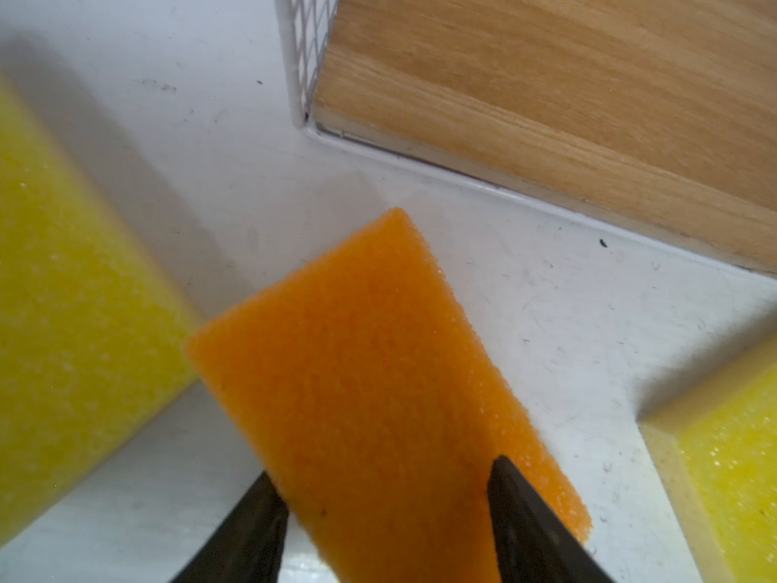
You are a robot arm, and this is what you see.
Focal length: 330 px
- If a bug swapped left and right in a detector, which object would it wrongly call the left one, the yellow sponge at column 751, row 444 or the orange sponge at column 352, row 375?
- the yellow sponge
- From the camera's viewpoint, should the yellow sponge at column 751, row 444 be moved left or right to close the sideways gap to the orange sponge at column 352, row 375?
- left
